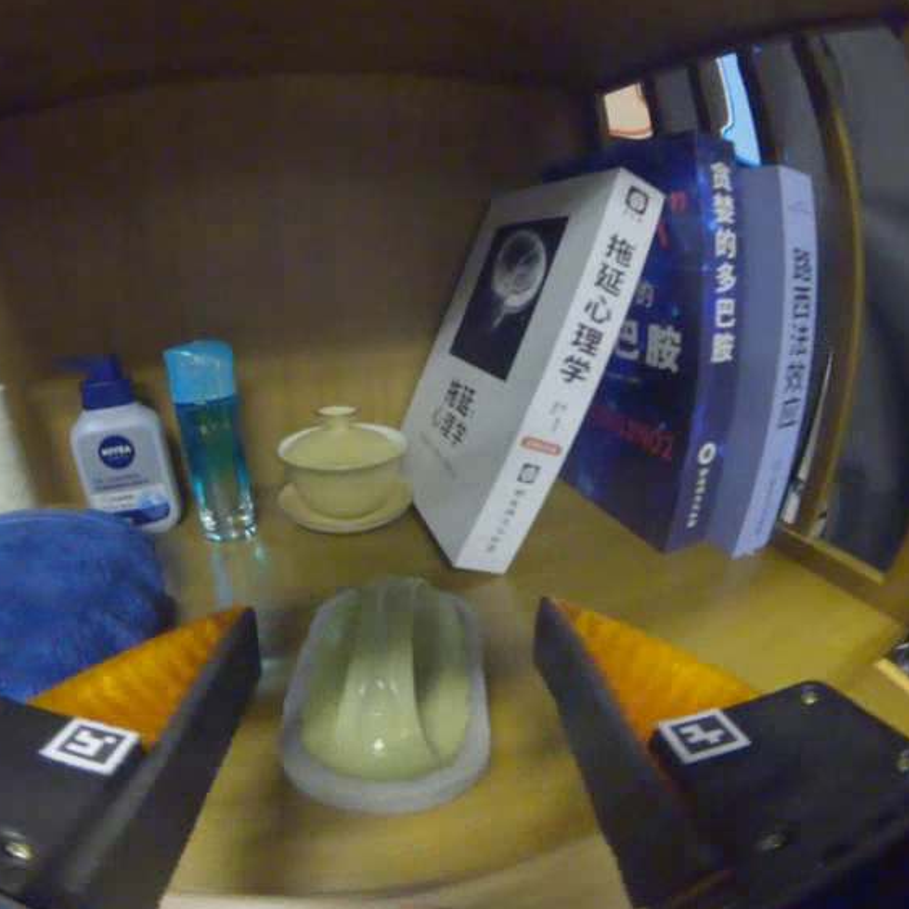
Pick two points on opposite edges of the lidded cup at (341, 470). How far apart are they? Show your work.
Actual span: about 7.1 cm
Edge pixels: (283, 470), (402, 470)
Span in the image = 402 - 283 = 119 px
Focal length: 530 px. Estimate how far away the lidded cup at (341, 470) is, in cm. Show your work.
Distance from the camera = focal length * actual span / span in the image = 530 * 7.1 / 119 = 31.6 cm
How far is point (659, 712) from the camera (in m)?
0.080
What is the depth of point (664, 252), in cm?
25.2
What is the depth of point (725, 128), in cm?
23.7
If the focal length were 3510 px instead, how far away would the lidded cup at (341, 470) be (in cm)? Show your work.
Distance from the camera = focal length * actual span / span in the image = 3510 * 7.1 / 119 = 209.4 cm
